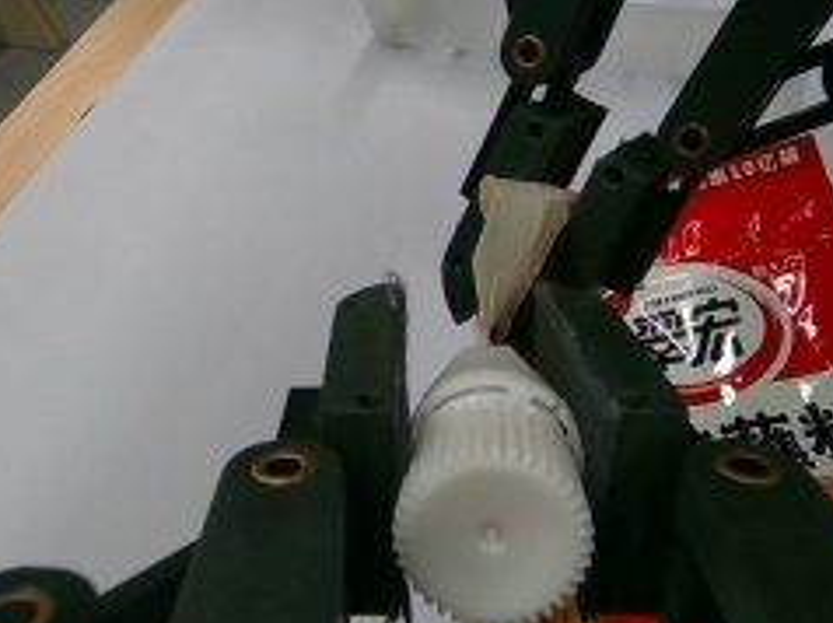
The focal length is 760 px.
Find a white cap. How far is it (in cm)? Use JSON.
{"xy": [495, 533], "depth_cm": 7.7}
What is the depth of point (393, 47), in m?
0.455
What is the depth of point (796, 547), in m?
0.061
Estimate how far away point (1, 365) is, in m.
0.376
